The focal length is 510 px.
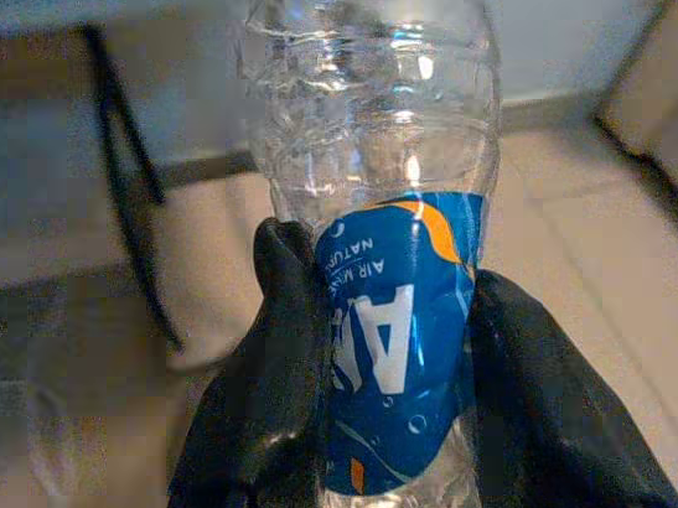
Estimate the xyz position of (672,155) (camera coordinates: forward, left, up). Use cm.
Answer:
(91.3, -61.8, 18.3)

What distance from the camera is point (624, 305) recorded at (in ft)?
2.774

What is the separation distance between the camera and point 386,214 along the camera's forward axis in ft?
0.243

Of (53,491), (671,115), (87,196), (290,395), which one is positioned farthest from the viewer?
(671,115)

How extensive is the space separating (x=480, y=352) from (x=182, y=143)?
2.663ft

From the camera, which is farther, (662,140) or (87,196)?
(662,140)

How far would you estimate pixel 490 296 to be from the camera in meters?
0.074

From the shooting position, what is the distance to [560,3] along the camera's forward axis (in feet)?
2.658

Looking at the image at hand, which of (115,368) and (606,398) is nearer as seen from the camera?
(606,398)

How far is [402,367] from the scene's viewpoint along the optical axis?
72mm

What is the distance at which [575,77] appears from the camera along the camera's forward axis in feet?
3.160

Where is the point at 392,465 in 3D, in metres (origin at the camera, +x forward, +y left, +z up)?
(0.075, -0.008, -0.031)

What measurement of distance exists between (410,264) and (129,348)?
31.90 inches

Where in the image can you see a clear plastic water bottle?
[369, 188]

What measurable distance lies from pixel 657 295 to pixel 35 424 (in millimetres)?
993

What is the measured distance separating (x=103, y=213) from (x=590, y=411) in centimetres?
50.3

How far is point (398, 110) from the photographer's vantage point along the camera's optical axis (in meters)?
0.093

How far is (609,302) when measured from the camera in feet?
2.769
